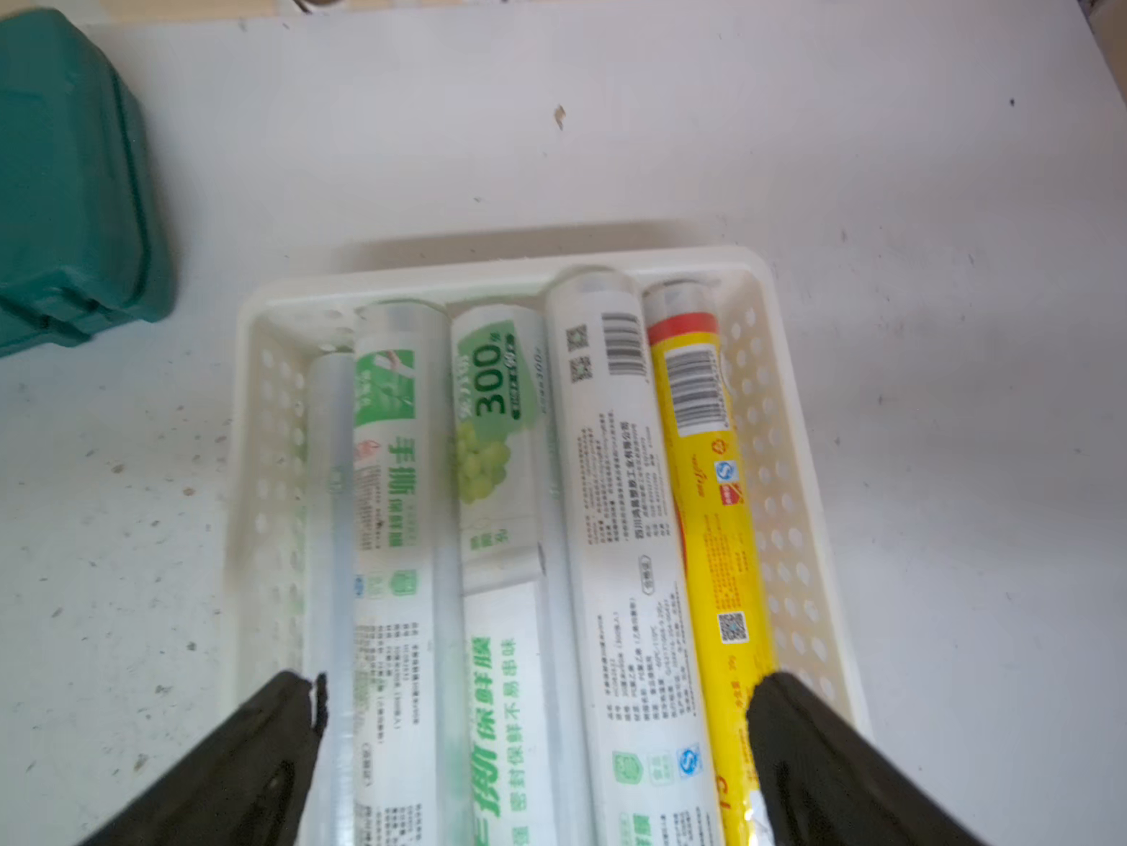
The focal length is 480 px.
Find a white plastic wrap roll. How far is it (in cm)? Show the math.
Pixel: (410, 633)
Endpoints: (355, 580), (460, 579)
Apparent span = √((460 − 355)² + (580 − 579)²) = 105 px
Real span ≈ 4.4 cm
Depth = focal length × real span ÷ apparent span = 480 × 4.4 ÷ 105 = 20.1 cm
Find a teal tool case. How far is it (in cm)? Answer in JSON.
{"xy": [6, 246], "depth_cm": 25.2}
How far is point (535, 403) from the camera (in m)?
0.219
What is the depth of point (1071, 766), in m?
0.257
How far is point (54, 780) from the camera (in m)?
0.246
